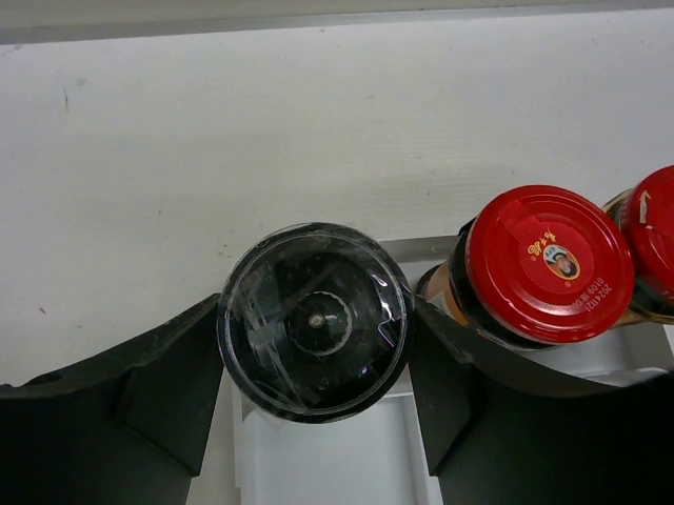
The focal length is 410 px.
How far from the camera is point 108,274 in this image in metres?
0.297

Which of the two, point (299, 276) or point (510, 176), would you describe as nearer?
point (299, 276)

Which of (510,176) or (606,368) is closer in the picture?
(606,368)

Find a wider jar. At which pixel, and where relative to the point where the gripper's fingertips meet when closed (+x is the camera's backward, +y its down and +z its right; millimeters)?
[313, 321], offset (20, 3, 0)

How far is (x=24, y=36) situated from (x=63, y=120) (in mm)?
109

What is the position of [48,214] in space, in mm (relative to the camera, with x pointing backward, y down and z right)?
(-310, -34, -214)

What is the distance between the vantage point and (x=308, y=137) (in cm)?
33.5

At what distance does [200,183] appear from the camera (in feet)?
1.051

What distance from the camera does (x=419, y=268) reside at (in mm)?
300

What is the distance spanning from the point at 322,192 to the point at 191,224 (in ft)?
0.339

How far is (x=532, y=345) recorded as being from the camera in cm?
17.4

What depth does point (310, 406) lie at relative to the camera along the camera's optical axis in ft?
0.402

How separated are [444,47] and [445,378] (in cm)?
35.6

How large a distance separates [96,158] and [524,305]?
1.070 feet

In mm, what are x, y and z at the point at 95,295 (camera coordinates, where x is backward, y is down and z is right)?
(-292, 26, -168)

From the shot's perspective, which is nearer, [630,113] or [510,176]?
[510,176]

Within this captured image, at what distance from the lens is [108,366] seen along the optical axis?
0.082 m

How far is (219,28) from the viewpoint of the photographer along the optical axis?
0.378 metres
